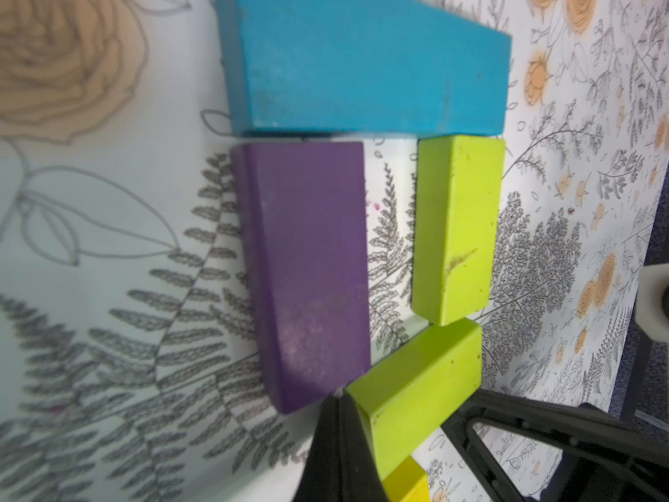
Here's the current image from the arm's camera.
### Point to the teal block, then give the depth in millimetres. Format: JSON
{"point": [362, 70], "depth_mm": 63}

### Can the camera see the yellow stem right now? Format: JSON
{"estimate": false}

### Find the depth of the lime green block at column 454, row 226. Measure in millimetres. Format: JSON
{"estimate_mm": 92}

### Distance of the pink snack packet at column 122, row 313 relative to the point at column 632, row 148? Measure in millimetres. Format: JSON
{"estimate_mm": null}

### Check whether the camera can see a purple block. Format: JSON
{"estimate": true}

